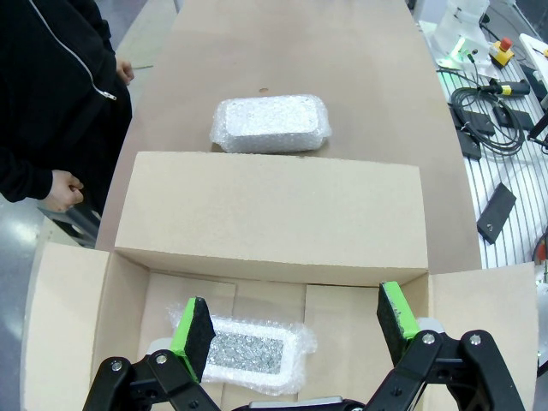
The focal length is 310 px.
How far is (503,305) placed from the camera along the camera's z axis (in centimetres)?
24.7

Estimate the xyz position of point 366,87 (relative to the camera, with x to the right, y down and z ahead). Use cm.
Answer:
(17.1, -22.5, 52.5)

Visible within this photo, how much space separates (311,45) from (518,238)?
62.9 centimetres

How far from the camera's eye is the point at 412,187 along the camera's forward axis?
0.325 metres

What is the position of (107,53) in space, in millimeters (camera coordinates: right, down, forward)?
(-366, -343, 553)

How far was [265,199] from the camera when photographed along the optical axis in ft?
1.065

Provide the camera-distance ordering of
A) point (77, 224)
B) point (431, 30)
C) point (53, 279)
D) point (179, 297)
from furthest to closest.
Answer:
point (77, 224)
point (431, 30)
point (179, 297)
point (53, 279)

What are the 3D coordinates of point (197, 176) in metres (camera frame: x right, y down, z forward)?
(-0.085, -0.036, 0.337)

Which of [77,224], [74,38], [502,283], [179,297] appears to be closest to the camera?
[502,283]

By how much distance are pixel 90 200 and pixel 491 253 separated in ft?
3.202

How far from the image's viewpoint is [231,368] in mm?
311

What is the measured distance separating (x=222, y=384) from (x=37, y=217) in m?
1.817

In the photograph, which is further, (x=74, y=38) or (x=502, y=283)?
(x=74, y=38)

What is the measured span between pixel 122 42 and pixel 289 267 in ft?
8.445

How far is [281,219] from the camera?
31.6cm

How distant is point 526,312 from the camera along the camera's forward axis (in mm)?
229

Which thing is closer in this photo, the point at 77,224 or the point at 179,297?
the point at 179,297

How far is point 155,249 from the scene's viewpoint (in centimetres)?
30.9

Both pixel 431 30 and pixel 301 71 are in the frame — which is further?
pixel 431 30

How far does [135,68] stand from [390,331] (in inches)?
91.02

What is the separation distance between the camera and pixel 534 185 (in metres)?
0.595

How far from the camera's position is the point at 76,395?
24.7 centimetres

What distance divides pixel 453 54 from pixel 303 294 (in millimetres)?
831
